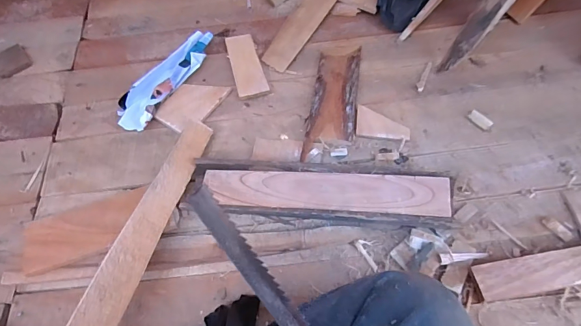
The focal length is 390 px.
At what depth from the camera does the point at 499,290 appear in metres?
0.559

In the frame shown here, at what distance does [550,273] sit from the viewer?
0.557 meters

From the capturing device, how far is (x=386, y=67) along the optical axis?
81.3cm

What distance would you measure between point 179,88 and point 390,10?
47.5 centimetres

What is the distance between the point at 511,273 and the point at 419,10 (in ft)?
1.754

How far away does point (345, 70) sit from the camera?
0.780 metres

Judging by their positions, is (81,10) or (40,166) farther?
(81,10)

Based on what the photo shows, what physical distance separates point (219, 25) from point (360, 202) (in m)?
0.556

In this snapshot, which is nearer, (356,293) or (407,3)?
(356,293)

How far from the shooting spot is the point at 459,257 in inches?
23.62

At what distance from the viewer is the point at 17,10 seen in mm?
931

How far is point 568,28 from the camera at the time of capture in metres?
0.818

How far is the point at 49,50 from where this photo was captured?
2.802ft

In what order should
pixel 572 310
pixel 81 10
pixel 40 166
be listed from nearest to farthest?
pixel 572 310 < pixel 40 166 < pixel 81 10

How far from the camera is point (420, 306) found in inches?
15.19

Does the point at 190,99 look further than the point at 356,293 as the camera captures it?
Yes

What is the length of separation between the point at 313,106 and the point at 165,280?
0.403 meters

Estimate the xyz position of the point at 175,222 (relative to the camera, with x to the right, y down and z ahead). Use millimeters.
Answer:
(-190, 98, 636)

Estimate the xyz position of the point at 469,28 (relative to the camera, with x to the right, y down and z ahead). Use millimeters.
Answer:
(337, -256, 733)

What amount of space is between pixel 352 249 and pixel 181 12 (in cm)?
69.0

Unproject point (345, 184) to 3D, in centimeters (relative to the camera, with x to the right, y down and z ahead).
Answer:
(8.5, 3.3, 60.9)

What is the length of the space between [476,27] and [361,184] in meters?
0.387

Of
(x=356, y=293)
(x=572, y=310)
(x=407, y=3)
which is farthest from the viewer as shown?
(x=407, y=3)
